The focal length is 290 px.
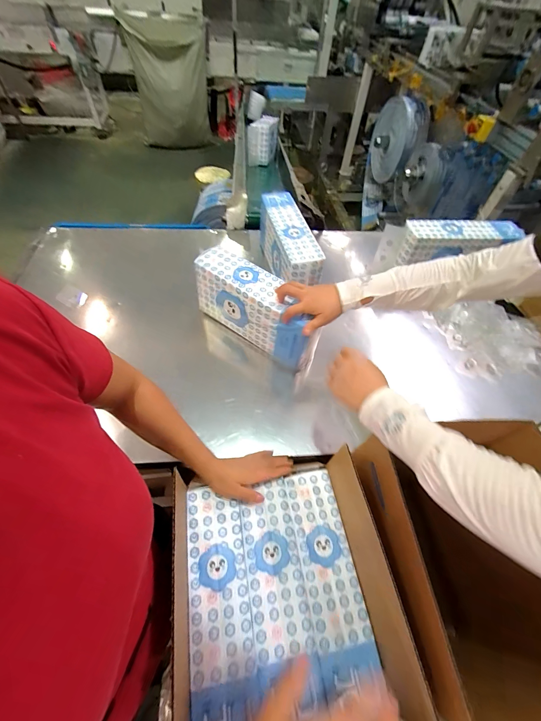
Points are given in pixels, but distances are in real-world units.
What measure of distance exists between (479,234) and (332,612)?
0.93 m

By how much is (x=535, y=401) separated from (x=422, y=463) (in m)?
0.58

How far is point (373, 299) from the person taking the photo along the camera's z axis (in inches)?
22.18

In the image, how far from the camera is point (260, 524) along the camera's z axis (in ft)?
1.65

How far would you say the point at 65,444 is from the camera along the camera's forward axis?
23.5cm

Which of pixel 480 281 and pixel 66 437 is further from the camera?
pixel 480 281

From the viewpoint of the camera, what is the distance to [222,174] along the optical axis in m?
2.18

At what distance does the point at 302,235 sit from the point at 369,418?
1.782 feet

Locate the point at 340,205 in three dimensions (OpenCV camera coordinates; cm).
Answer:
(55.4, -123.2, 234.2)

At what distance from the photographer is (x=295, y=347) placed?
0.65 m

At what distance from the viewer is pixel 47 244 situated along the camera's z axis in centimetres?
101.3

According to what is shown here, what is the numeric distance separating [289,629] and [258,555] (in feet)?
0.33

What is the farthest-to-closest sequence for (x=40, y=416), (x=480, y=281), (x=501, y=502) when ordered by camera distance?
(x=480, y=281) > (x=501, y=502) > (x=40, y=416)

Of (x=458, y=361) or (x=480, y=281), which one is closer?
(x=480, y=281)

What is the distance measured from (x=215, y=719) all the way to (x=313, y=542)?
0.24m

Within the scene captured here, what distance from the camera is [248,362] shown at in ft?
2.75

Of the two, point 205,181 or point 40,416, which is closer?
point 40,416

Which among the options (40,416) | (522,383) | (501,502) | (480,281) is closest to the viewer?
(40,416)

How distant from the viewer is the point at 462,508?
0.31 meters

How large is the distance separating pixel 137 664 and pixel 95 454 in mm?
270

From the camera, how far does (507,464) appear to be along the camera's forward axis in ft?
1.01

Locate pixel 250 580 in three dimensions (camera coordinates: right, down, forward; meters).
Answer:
(-0.032, 0.342, 0.459)

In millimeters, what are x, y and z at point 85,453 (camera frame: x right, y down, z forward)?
(-156, 79, 249)
